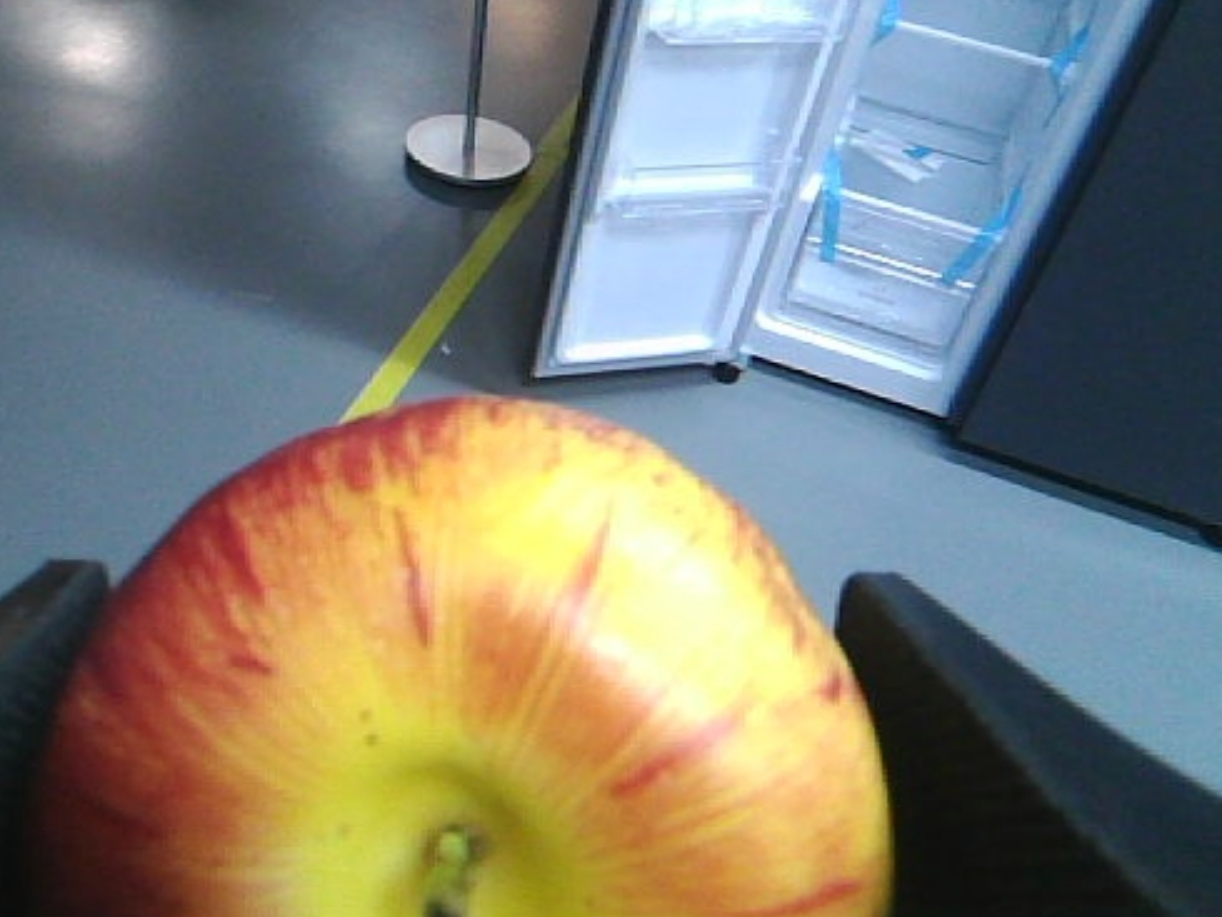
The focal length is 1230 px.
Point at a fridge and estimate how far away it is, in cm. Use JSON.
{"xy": [878, 13], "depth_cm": 181.9}
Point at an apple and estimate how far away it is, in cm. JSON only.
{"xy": [463, 698], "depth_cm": 8.9}
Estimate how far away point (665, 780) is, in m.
0.09
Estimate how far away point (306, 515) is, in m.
0.10
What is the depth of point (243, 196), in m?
2.45
